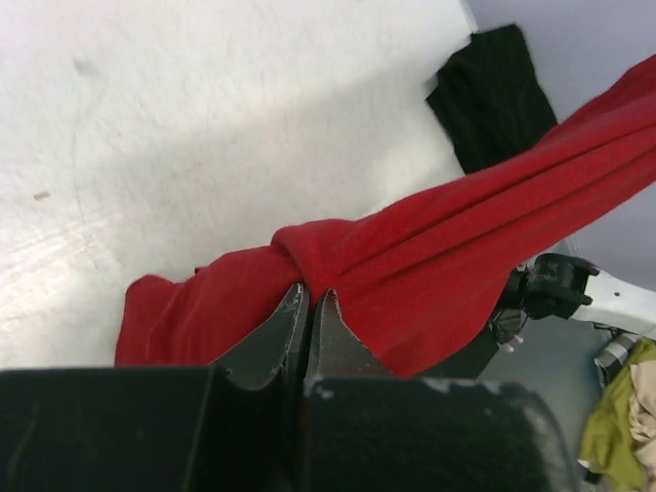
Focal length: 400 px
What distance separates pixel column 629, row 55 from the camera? 62.6 cm, roughly.
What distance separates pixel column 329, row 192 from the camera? About 51.9 cm.
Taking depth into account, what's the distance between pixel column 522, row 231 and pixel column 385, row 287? Straight line: 7.6 cm.
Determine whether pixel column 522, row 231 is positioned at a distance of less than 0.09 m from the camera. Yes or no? no
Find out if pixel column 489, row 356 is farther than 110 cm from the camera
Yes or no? no
